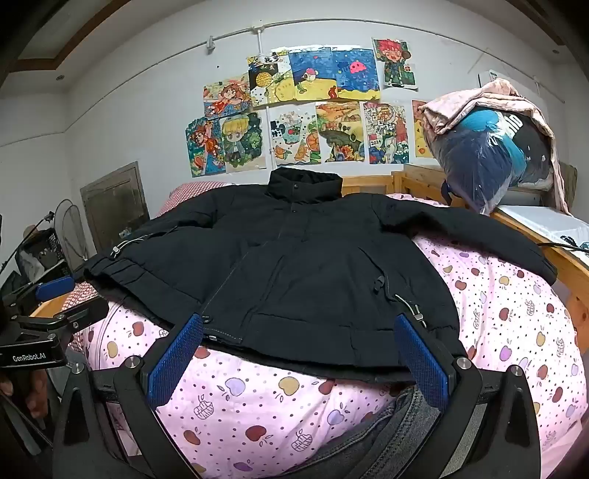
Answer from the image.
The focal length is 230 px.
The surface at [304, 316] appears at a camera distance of 22.6 centimeters.
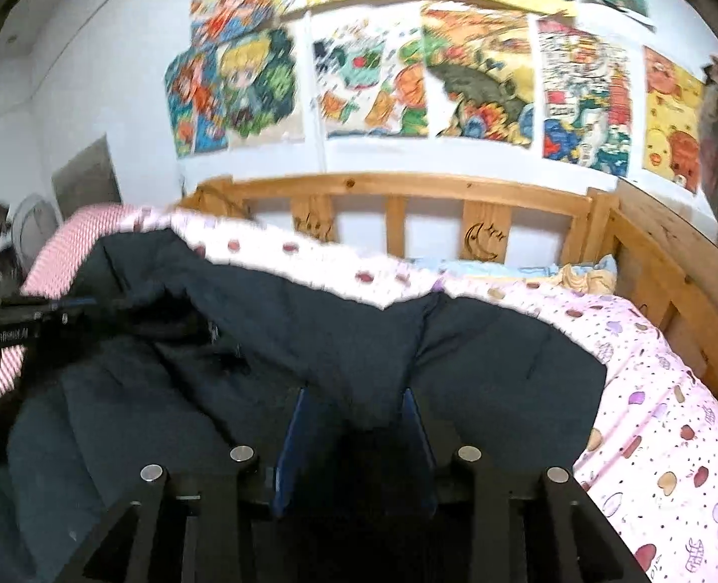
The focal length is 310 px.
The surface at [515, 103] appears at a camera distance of 55.2 centimeters.
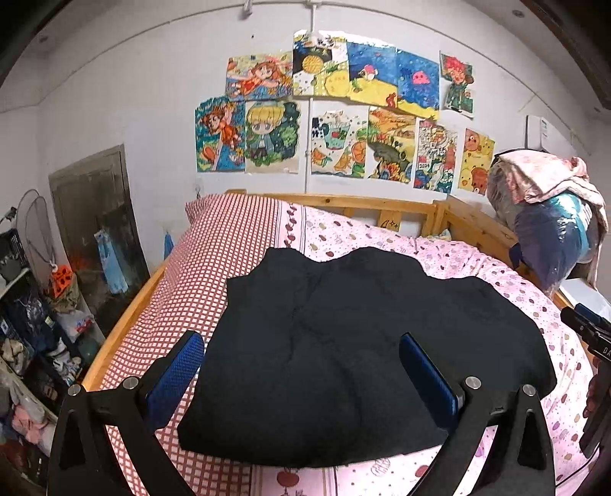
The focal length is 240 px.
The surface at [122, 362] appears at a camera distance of 24.2 centimeters.
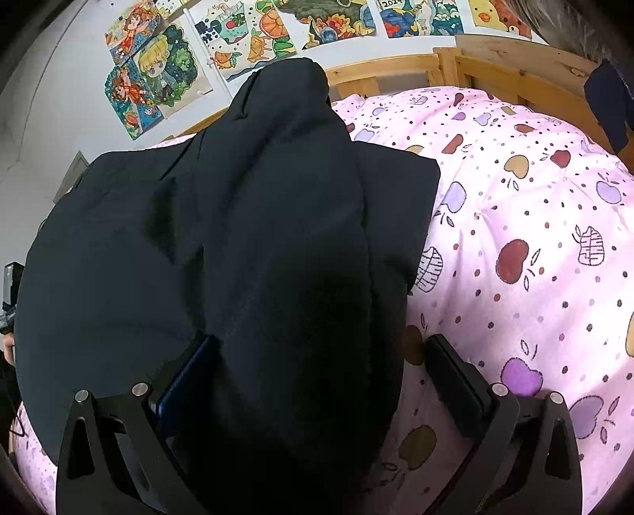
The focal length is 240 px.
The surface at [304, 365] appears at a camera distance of 7.8 centimeters.
